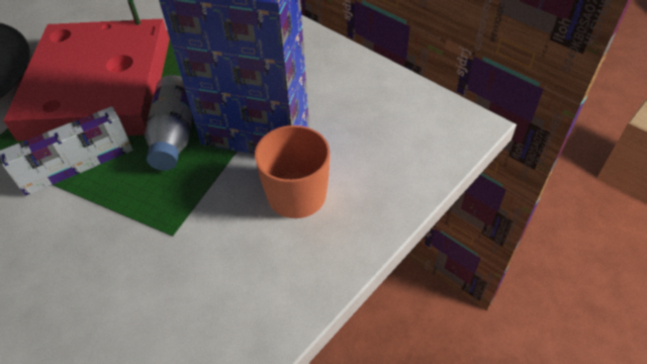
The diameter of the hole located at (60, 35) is 3 centimeters.
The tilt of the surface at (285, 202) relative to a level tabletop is 85°.
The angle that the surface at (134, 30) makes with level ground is 0°.
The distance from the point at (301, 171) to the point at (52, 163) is 25 centimeters.
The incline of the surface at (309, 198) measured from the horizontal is 85°.
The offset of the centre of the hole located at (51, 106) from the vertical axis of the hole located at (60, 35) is 13 centimeters.
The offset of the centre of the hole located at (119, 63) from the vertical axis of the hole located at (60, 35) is 10 centimeters.
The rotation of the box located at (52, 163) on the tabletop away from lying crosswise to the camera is 32°.
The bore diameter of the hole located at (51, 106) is 2 centimeters.
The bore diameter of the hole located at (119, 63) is 3 centimeters.
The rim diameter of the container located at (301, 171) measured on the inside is 7 centimeters.
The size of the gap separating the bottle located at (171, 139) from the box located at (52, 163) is 2 centimeters.
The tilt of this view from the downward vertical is 39°.
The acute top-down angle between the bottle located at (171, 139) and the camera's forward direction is 0°.
